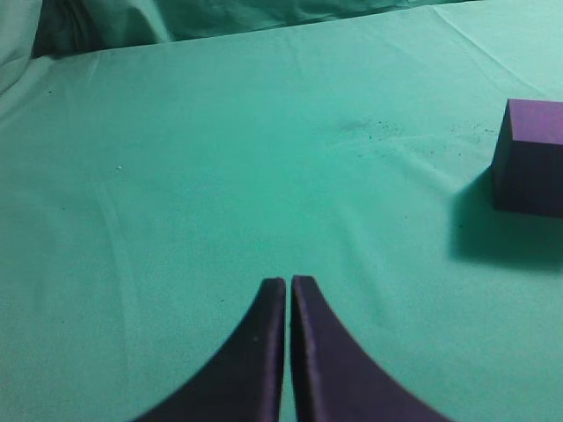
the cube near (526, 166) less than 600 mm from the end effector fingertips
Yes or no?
Yes
